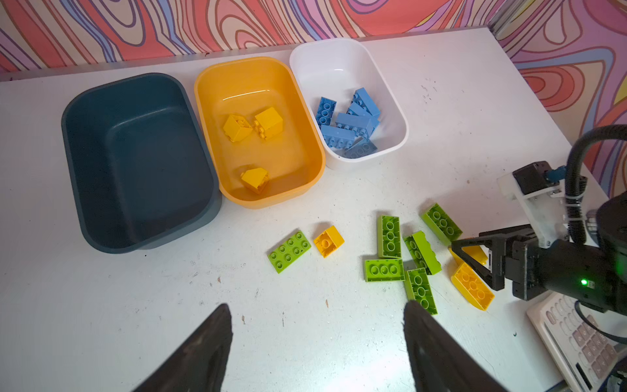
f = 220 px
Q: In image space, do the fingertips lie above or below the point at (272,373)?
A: above
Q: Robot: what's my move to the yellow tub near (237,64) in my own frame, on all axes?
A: left by 5.1 inches; up by 4.0 inches; forward by 14.7 inches
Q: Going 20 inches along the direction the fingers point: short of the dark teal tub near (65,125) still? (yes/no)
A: no
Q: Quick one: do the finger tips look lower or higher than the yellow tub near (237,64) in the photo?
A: lower
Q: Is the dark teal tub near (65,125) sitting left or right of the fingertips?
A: left
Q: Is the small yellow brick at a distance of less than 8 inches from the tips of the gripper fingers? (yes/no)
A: no
